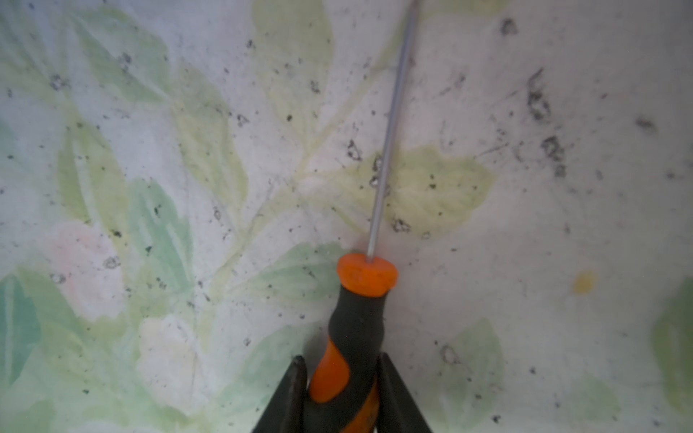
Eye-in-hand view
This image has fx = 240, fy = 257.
How distant is the screwdriver located at x=360, y=300 from the spot at pixel x=166, y=138?
Answer: around 84 millimetres
Estimate depth: the screwdriver located at x=360, y=300.
Answer: around 79 millimetres
How distant is the spot at pixel x=128, y=151 from the spot at pixel x=518, y=52?
Answer: around 131 millimetres
The spot at pixel x=596, y=55 to the spot at pixel x=120, y=304, how far?
Answer: around 183 millimetres
Find the depth of the spot at pixel x=166, y=138.
Answer: around 84 millimetres
Need depth of the spot at pixel x=128, y=151 from the camera.
Answer: around 86 millimetres
